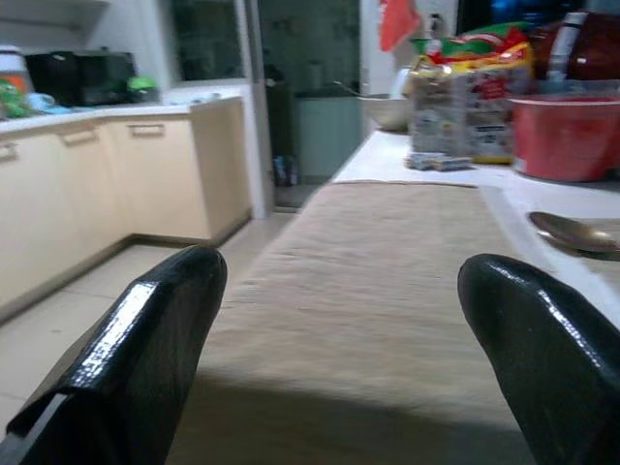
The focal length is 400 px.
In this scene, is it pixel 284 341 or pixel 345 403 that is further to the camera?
pixel 284 341

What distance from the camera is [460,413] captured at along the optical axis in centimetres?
14.8

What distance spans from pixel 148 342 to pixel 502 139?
20.37 inches

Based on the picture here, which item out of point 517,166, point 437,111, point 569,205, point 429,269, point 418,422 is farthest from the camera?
point 437,111

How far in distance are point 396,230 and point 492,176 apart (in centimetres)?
21.0

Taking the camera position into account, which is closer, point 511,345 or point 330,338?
point 511,345

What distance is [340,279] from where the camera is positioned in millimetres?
246

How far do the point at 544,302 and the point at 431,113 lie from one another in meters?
0.492

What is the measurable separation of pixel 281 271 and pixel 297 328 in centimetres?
6.5

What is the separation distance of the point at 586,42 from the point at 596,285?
0.383 meters

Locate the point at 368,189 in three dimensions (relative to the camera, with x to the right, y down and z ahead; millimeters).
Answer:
(59, -47, 426)

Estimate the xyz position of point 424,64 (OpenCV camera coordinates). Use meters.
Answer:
(0.148, -0.226, 0.520)

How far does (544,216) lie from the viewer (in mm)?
304

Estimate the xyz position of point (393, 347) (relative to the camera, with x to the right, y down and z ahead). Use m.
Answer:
(0.038, 0.055, 0.184)

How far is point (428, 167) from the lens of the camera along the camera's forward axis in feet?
1.629

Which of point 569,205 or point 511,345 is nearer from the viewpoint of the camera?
point 511,345

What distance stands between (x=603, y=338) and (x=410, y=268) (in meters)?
0.193

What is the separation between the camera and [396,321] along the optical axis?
0.663ft

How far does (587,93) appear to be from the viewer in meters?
0.453

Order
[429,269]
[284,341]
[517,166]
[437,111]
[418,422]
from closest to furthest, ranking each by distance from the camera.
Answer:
1. [418,422]
2. [284,341]
3. [429,269]
4. [517,166]
5. [437,111]

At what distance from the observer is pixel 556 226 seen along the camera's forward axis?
0.945 ft

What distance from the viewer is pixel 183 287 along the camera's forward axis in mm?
76

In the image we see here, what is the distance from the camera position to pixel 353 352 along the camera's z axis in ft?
0.597
